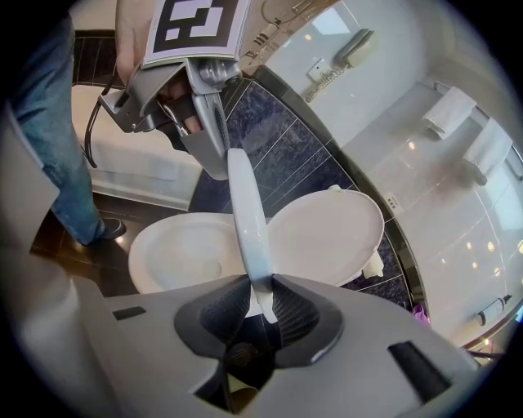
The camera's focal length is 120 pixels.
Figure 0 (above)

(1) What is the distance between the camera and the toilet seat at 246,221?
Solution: 103 mm
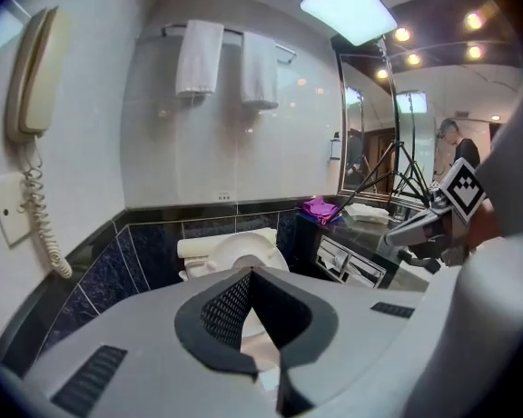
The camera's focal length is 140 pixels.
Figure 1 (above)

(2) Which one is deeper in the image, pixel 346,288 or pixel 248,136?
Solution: pixel 248,136
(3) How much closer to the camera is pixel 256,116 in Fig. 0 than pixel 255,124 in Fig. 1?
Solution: 120 mm
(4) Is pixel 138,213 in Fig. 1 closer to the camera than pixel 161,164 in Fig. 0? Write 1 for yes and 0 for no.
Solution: 1
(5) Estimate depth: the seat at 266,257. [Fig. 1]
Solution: 468 mm
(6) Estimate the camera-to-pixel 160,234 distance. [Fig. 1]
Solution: 484 mm
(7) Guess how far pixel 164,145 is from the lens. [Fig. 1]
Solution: 398 mm
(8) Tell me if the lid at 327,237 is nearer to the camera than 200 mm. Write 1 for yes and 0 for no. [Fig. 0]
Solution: 0
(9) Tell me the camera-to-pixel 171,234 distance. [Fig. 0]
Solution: 352 mm
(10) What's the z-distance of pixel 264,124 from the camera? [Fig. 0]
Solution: 436 mm
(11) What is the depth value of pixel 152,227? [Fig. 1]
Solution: 462 mm
